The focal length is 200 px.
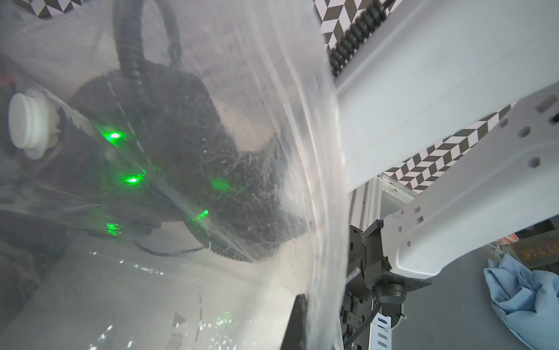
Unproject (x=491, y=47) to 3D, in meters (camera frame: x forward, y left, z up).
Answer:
(0.086, -0.089, 0.056)

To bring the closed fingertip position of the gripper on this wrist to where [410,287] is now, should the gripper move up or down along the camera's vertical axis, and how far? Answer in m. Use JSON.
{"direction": "down", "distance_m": 0.067}

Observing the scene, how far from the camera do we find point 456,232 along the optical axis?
0.171 meters

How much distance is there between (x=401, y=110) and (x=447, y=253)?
0.161m

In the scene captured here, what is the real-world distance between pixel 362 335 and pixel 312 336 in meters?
0.305

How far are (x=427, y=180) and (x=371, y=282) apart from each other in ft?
1.353

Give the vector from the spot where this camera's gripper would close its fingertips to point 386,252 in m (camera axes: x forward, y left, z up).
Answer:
(0.136, -0.115, -0.028)

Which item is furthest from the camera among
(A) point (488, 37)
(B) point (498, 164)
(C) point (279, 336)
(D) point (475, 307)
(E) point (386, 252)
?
(D) point (475, 307)

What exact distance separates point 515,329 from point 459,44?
1.961 feet

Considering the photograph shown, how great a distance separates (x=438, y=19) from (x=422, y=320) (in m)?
0.440

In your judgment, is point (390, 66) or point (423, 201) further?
point (423, 201)

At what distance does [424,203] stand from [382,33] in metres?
0.164

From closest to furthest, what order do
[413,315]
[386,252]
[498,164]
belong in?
[498,164]
[386,252]
[413,315]

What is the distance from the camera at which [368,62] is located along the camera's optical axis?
0.101 m

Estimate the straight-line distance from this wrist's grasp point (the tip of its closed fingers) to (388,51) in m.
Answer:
0.120

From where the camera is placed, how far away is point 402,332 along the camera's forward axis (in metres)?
0.328

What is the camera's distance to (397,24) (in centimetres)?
9.2

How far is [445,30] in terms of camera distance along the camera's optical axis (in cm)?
8.6

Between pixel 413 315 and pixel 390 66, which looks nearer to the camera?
pixel 390 66

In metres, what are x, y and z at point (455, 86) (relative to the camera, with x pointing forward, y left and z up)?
(0.096, -0.082, 0.044)

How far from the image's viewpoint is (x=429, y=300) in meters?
0.381

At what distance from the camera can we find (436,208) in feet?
0.598

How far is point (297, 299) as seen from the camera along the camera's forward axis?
8.6 cm

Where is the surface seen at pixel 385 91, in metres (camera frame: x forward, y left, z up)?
(0.103, -0.051, 0.044)

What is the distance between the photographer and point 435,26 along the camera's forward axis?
0.086 m

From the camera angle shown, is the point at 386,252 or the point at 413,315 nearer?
the point at 386,252
